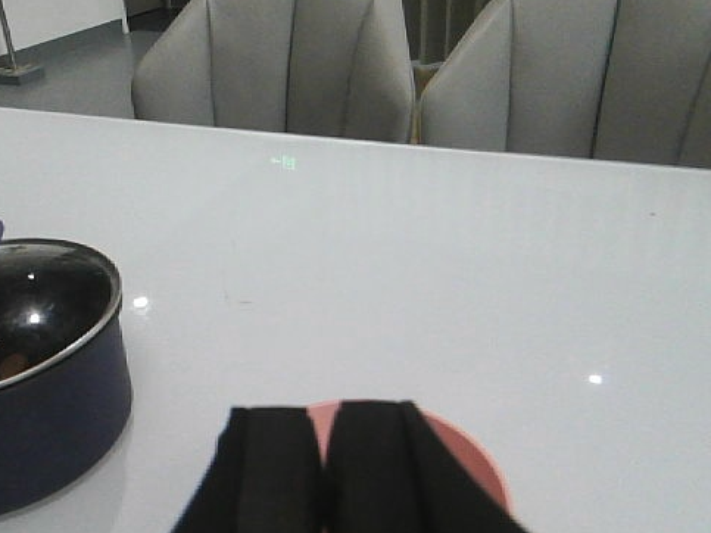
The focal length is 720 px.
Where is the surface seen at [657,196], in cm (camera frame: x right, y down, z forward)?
(30.4, -7.1, 76.1)

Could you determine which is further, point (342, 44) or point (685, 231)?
point (342, 44)

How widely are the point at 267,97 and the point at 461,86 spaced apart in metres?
0.356

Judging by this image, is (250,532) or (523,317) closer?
(250,532)

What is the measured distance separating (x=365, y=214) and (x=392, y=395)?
0.939ft

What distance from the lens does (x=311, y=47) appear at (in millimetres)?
1211

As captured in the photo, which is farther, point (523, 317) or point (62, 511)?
point (523, 317)

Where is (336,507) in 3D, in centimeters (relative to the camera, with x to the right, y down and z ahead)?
(-0.3, 3.1, 9.4)

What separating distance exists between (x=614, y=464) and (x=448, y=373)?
0.120 m

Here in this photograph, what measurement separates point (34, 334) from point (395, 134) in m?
0.782

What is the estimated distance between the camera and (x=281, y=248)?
26.44 inches

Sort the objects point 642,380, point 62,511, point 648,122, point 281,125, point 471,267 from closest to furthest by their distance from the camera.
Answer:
point 62,511 < point 642,380 < point 471,267 < point 648,122 < point 281,125

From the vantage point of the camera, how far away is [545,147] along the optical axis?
1.131 metres

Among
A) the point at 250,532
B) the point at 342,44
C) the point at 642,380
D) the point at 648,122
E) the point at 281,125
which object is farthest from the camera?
the point at 281,125

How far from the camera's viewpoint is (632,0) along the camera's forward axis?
106.9 centimetres

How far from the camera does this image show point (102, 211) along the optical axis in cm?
75.0

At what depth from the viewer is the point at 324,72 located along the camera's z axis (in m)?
1.202

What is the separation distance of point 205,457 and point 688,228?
499 millimetres

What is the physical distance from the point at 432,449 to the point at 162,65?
3.932 ft

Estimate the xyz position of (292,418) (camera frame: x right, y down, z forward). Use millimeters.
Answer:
(-10, 24, 112)

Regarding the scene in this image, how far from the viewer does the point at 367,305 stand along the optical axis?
0.584 m

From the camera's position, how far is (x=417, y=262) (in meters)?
0.646

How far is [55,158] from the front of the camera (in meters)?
0.893
